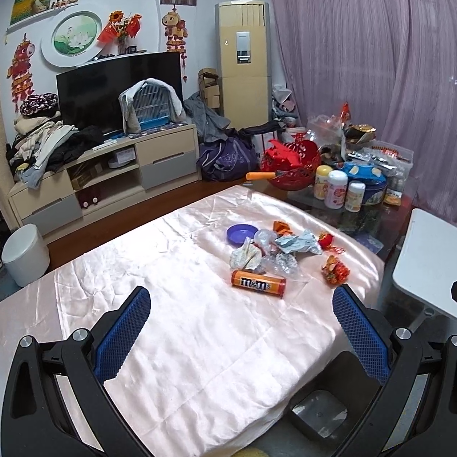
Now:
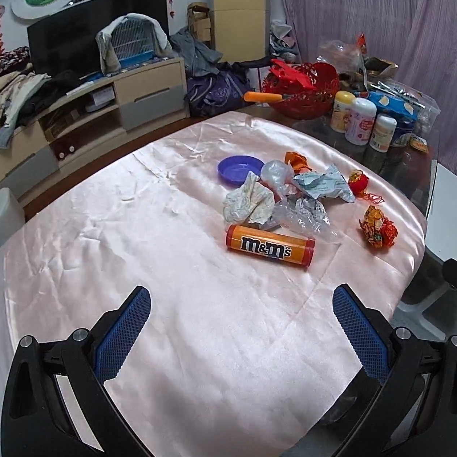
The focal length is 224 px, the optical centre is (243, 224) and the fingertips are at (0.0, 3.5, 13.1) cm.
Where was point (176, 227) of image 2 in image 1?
[198, 272]
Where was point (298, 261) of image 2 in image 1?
[276, 292]
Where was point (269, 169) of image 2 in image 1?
[258, 235]
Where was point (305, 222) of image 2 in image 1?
[281, 268]
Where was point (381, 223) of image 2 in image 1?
[333, 267]
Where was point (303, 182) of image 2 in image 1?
[280, 243]
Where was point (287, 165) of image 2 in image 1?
[272, 231]
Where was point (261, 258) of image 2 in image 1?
[252, 290]
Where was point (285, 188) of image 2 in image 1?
[269, 247]
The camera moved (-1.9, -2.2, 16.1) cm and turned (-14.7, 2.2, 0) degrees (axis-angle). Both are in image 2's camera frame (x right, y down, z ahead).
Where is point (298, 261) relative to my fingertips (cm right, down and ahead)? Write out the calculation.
Same point in image 1: (276, 292)
Lens distortion: small
Without the rotation = (276, 292) rotated by (14.7, -2.2, 0) degrees = (266, 232)
Parallax in x = 266 - 298 = -32 px
Pixels from centre = 266 - 243 = 23 px
Depth = (focal length · move right - pixels from centre · move ahead) / parallax = (224 · (-1.9) - 23 · 16.1) / (-32) = (-425.6 - 370.3) / (-32) = -795.9 / (-32) = 24.9 cm
Right of the camera ≈ 6.3 cm
Down from the camera ≈ 4.3 cm
From the fingertips = (right, down, depth) - fingertips = (6.3, 4.3, 24.9) - (0.0, 3.5, 13.1) = (6.3, 0.8, 11.8) cm
Between the fingers? no
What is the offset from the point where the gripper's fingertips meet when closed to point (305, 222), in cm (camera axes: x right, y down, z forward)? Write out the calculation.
Same point in image 1: (281, 268)
Lens distortion: small
Without the rotation = (281, 268) rotated by (14.7, -2.2, 0) degrees = (272, 210)
Parallax in x = 272 - 305 = -33 px
Pixels from centre = 272 - 243 = 29 px
Depth = (focal length · move right - pixels from centre · move ahead) / parallax = (224 · (-1.9) - 29 · 16.1) / (-33) = (-425.6 - 466.9) / (-33) = -892.5 / (-33) = 27.0 cm
Right of the camera = (x - centre x) · depth / focal length = (305 - 243) · 27.0 / 224 = 7.5 cm
Down from the camera = (y - centre y) · depth / focal length = (222 - 224) · 27.0 / 224 = -0.2 cm
From the fingertips = (right, down, depth) - fingertips = (7.5, -0.2, 27.0) - (0.0, 3.5, 13.1) = (7.5, -3.7, 13.9) cm
Between the fingers? no
